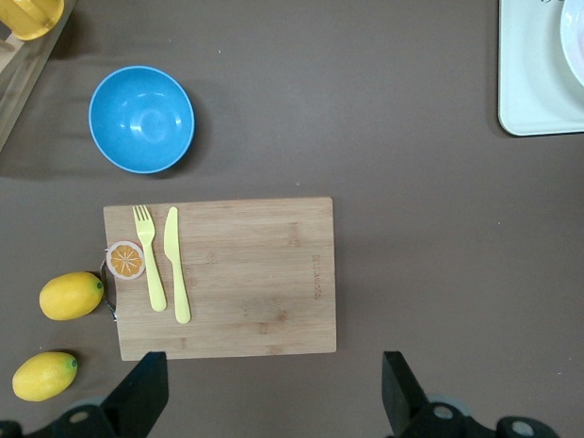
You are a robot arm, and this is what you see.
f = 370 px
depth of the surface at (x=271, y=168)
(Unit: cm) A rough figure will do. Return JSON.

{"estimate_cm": 53}

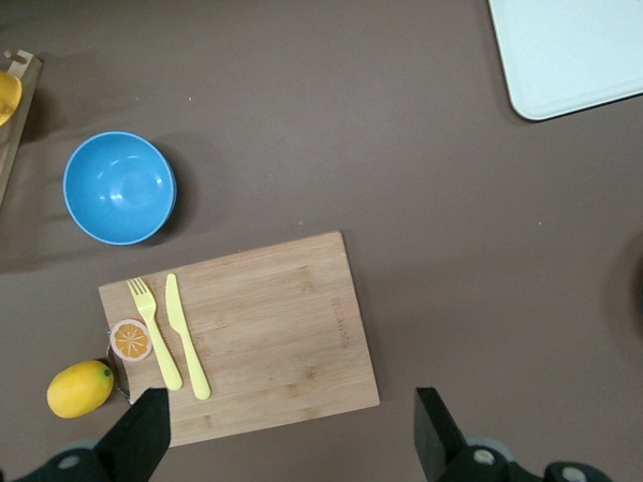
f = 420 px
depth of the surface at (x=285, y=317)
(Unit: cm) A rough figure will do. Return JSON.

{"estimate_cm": 54}

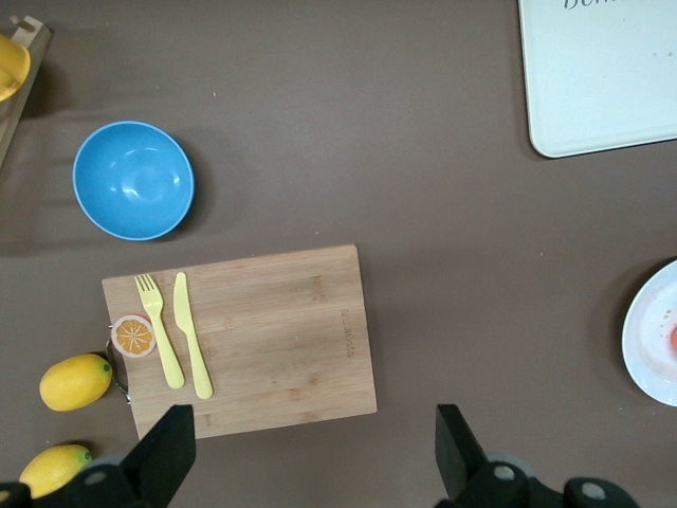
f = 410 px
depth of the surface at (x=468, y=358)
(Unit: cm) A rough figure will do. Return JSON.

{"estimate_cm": 58}

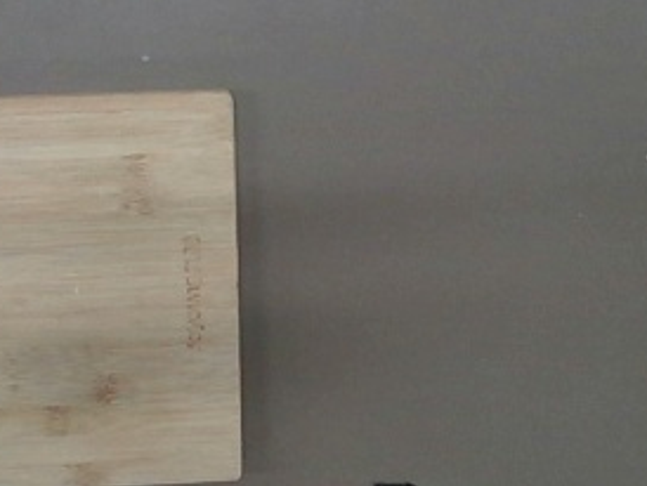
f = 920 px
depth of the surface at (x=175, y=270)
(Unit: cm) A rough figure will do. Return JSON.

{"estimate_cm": 53}

